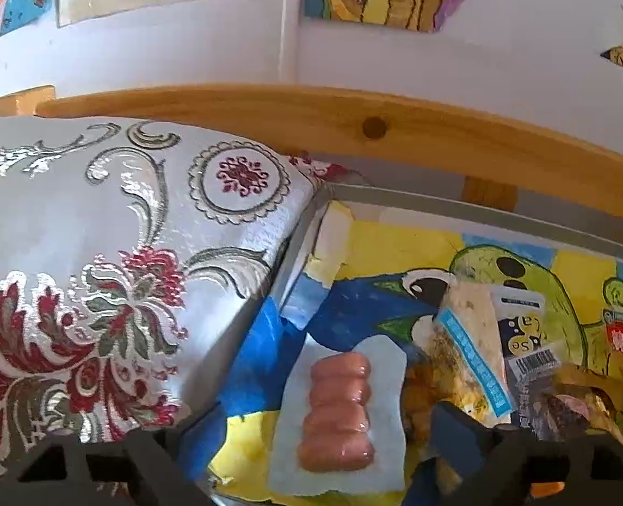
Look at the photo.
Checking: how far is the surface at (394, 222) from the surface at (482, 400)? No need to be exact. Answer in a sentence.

The surface at (394, 222) and the surface at (482, 400) are 19 centimetres apart.

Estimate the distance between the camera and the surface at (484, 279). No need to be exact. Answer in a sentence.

Seen from the camera, the surface at (484, 279) lies at a depth of 29 centimetres.

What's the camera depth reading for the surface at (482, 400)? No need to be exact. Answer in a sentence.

The estimated depth of the surface at (482, 400) from the camera is 16 centimetres.

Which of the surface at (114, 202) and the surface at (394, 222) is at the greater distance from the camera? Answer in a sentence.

In this photo, of the surface at (114, 202) and the surface at (394, 222), the more distant one is the surface at (394, 222).

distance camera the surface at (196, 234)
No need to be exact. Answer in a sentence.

The distance from the camera to the surface at (196, 234) is 23 centimetres.

